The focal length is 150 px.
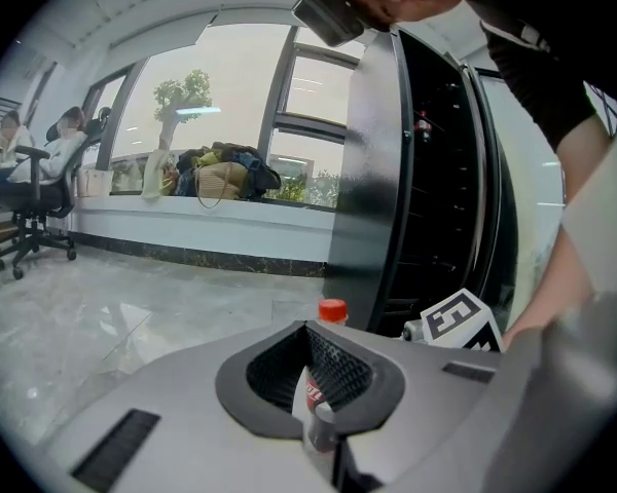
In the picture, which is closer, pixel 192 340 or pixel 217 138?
pixel 192 340

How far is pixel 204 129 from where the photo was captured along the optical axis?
84.7 cm

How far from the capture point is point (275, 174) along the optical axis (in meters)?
0.902

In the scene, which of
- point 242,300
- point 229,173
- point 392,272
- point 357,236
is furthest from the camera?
point 229,173

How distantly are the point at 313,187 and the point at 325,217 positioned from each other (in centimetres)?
39.0

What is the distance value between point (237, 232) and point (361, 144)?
0.686 meters

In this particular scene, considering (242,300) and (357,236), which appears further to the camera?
(242,300)

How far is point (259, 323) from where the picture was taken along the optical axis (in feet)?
1.478

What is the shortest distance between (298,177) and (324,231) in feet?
1.647

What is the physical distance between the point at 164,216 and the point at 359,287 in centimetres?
103.3

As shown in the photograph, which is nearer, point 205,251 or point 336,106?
point 205,251

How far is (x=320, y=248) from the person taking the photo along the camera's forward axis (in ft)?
2.779

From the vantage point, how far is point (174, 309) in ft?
1.336

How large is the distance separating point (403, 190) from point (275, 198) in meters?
0.922

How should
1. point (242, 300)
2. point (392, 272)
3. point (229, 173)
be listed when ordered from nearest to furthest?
point (392, 272) < point (242, 300) < point (229, 173)

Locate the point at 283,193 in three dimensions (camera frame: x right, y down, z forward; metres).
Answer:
(-0.177, -0.376, 1.061)

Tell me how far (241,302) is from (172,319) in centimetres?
24.7

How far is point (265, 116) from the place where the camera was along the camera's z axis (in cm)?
86.1

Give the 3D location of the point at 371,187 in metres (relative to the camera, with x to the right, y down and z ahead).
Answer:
(0.157, -0.147, 0.359)

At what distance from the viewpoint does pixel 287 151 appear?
1.009 metres

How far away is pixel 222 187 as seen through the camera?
28.04 inches

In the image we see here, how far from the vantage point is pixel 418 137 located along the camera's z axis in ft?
1.399

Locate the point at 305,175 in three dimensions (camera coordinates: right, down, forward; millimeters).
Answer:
(-17, -516, 1063)
